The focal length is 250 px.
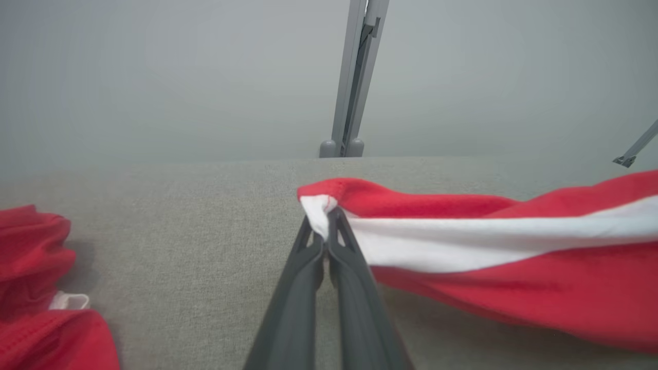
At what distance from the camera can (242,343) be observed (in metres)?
0.16

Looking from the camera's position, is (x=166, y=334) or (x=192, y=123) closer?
(x=166, y=334)

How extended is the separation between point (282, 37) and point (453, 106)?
434mm

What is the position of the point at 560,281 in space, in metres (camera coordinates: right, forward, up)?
(0.101, 0.105, -0.037)

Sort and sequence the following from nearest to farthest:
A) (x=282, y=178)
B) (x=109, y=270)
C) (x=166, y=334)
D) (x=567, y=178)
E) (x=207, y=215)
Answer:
(x=166, y=334) < (x=109, y=270) < (x=207, y=215) < (x=282, y=178) < (x=567, y=178)

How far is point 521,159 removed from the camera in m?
0.42

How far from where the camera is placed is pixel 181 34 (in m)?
0.42

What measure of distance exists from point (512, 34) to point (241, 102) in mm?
602

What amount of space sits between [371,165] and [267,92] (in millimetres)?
303

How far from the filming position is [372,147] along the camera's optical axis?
0.67 metres

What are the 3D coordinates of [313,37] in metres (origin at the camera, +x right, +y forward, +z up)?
(-0.031, 0.466, 0.301)

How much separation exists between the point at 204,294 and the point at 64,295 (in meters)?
0.08

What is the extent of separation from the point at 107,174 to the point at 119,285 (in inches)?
6.80

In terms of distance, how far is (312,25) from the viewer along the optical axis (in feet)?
1.48

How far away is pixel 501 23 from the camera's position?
50.6 cm

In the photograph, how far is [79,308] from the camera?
14.6 centimetres

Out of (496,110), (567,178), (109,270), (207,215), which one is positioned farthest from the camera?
(496,110)

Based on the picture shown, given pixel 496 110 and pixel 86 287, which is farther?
pixel 496 110

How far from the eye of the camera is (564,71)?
598 mm

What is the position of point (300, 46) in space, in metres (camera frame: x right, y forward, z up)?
(-0.056, 0.472, 0.287)

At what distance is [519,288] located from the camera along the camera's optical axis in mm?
106

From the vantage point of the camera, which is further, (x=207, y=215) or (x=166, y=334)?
(x=207, y=215)

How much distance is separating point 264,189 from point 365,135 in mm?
428
